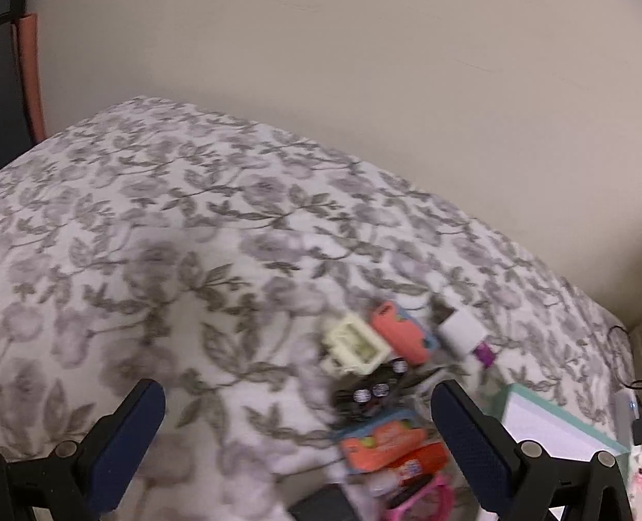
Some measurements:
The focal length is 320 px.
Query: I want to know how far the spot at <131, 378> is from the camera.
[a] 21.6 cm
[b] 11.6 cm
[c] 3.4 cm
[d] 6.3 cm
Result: a
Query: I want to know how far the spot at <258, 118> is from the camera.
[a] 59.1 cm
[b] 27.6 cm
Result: a
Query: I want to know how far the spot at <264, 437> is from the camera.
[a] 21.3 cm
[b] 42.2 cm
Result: a
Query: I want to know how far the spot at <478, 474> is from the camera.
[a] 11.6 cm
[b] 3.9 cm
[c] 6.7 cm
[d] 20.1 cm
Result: c
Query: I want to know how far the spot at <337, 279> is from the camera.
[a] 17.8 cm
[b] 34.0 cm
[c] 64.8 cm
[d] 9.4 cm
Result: b
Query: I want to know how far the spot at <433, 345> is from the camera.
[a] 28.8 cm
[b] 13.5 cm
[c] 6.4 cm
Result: a
